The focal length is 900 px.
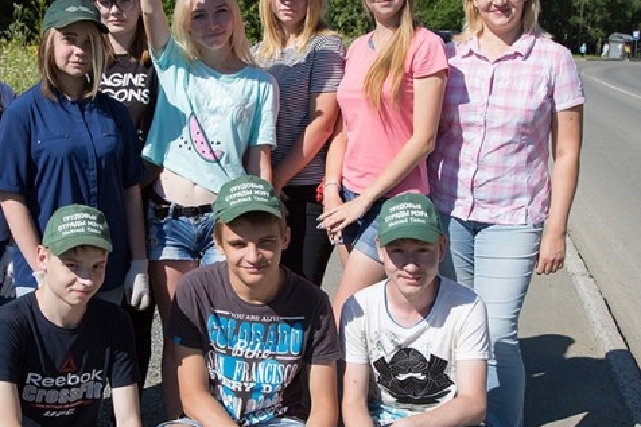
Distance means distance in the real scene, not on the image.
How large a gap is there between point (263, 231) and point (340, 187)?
827 mm

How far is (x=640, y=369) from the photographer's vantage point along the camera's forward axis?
5.18 metres

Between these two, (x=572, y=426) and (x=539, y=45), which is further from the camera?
(x=572, y=426)

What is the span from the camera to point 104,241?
9.52ft

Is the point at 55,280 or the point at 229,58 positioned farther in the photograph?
the point at 229,58

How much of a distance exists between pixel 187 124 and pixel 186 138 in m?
0.05

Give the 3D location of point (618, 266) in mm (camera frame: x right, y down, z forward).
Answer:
(2377, 422, 7550)

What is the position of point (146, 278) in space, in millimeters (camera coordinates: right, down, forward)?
(-678, 251, 3459)

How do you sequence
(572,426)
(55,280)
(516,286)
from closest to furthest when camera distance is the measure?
(55,280), (516,286), (572,426)

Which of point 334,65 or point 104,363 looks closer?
point 104,363

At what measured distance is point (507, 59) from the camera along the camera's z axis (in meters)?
3.63

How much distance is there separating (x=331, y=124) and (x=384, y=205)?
2.65 feet

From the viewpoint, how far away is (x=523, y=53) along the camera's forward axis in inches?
143

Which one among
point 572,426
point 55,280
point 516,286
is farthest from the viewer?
point 572,426

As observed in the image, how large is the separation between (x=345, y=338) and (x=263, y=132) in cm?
92

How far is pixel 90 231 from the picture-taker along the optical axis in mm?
2878

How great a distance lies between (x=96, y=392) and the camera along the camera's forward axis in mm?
3080

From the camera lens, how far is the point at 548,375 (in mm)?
5042

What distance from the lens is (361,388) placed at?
3296mm

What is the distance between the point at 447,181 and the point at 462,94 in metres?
0.35

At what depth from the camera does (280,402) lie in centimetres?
332

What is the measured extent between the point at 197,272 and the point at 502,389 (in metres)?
1.29

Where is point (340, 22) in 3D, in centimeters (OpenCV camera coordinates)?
(48, -491, 2334)
